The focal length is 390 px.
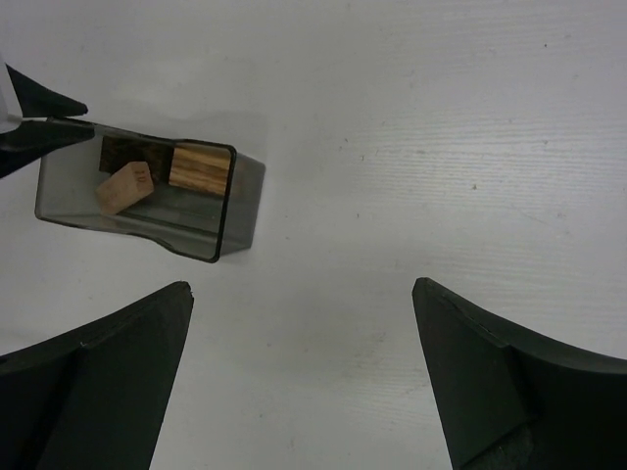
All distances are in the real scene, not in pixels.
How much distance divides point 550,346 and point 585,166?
0.234 m

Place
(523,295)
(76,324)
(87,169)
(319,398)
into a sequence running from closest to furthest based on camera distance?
(523,295) < (319,398) < (87,169) < (76,324)

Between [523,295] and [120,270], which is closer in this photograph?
[523,295]

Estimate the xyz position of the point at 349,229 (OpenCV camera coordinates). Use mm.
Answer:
(26, -6, 301)

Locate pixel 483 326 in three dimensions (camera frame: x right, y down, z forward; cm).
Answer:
(4.1, 2.2, 9.4)

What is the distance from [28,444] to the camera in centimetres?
6.6

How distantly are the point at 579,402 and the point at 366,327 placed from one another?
25.0 cm

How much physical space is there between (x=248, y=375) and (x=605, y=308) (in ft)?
0.897

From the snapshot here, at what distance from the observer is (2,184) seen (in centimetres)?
38.1

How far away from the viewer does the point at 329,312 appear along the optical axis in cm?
30.9

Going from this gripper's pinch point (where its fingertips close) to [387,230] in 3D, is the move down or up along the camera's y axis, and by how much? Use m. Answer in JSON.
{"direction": "up", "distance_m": 0.025}

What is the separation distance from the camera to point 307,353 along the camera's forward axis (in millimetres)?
315

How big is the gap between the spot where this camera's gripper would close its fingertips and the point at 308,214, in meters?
0.164

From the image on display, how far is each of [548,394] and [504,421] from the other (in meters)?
0.019

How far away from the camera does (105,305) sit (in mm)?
360

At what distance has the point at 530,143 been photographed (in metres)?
0.267

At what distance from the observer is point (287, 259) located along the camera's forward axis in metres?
0.315

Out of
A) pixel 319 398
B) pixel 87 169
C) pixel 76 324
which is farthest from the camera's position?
pixel 76 324

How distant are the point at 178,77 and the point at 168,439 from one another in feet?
1.060

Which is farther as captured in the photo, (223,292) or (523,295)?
(223,292)

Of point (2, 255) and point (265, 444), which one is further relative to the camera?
point (2, 255)

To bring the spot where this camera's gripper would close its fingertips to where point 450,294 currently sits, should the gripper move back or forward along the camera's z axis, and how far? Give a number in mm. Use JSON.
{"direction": "back", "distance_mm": 28}

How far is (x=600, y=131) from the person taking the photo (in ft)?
0.842

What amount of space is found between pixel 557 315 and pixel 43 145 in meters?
0.356

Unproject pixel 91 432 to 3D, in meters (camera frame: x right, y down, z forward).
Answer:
(-0.049, 0.042, 0.083)

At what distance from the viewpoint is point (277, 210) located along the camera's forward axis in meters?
0.314

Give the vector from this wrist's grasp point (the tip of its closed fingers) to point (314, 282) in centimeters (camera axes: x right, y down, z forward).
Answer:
(0.5, 1.6, 16.1)
